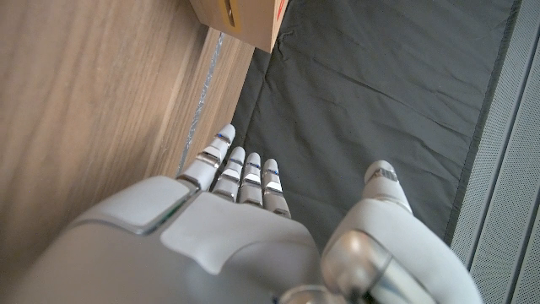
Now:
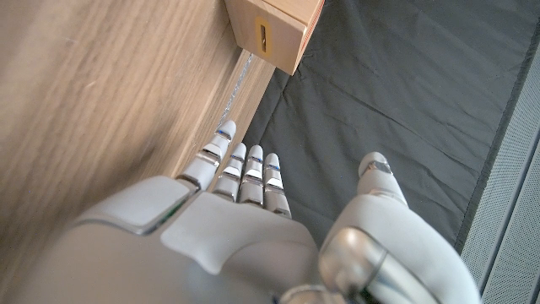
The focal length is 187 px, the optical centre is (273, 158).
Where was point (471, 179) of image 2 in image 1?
[463, 145]
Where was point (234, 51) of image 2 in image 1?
[198, 31]
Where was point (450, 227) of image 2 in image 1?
[445, 196]
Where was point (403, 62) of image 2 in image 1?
[389, 31]
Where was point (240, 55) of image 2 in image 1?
[207, 35]
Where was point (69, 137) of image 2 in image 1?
out of view
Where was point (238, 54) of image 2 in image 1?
[203, 34]
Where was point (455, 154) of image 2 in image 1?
[446, 122]
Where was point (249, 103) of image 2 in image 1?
[228, 93]
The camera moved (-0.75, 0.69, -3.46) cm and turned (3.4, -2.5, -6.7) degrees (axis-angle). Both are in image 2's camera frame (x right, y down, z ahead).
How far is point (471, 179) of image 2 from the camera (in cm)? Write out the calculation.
In image 1: (463, 145)
Lens distortion: small
Without the rotation = (463, 145) rotated by (-3.4, 2.5, 6.7) degrees = (480, 180)
Disparity in x = 480 - 471 = 9 px, too small to triangulate
Estimated depth ≈ 62.9 cm
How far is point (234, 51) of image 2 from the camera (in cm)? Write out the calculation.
In image 1: (198, 31)
Lens distortion: small, but non-square pixels can throw off triangulation
Estimated depth ≈ 26.6 cm
